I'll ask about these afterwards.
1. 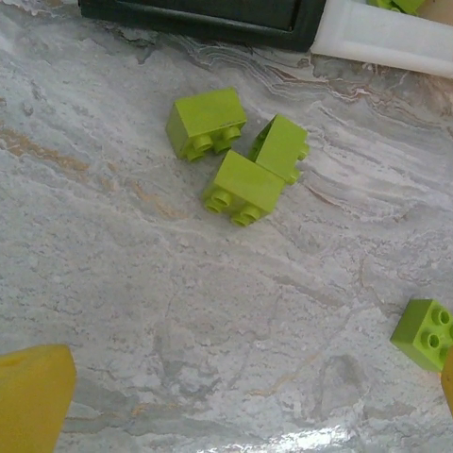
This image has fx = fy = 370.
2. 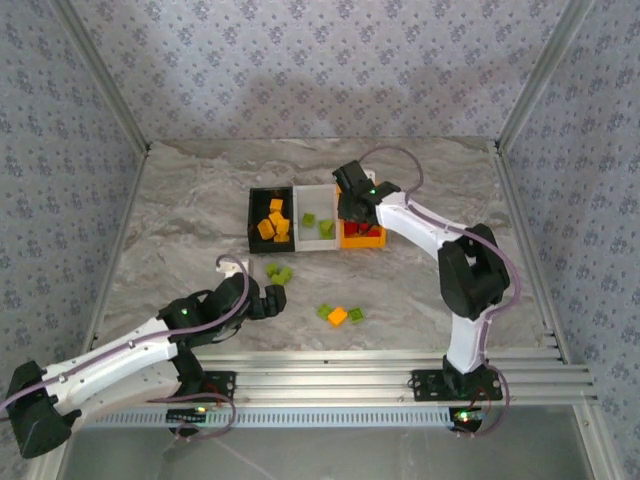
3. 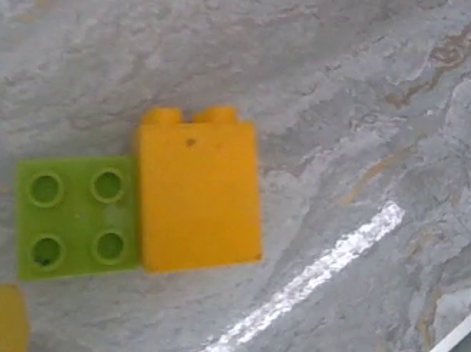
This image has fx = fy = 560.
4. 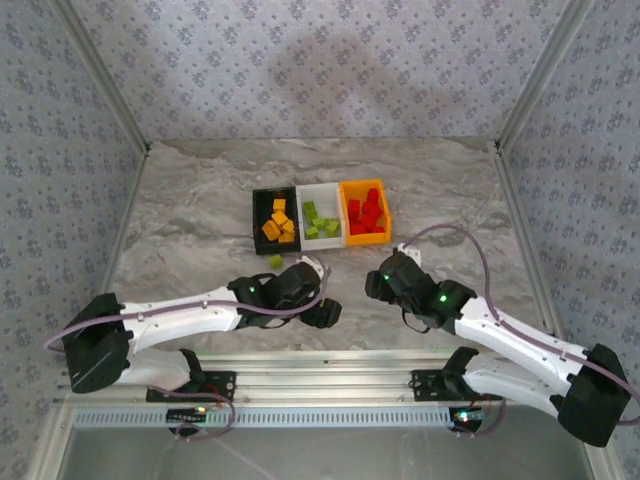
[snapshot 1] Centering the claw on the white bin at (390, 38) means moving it 3.1 inches to the right and 3.1 inches up.
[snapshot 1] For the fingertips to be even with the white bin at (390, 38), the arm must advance 7.0 inches.
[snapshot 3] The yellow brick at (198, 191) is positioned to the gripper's left.
